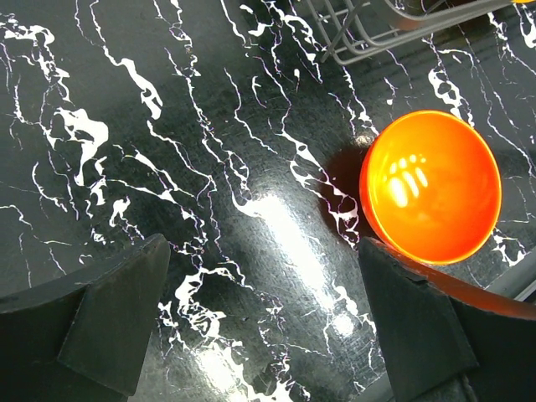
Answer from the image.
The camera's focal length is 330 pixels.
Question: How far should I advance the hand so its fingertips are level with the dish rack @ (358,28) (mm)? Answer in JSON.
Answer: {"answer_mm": 226}

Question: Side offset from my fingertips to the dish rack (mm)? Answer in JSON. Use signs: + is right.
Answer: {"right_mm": 80}

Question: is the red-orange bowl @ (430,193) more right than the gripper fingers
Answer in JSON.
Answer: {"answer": true}

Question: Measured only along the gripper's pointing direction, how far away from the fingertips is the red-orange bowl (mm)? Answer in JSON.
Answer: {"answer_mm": 98}

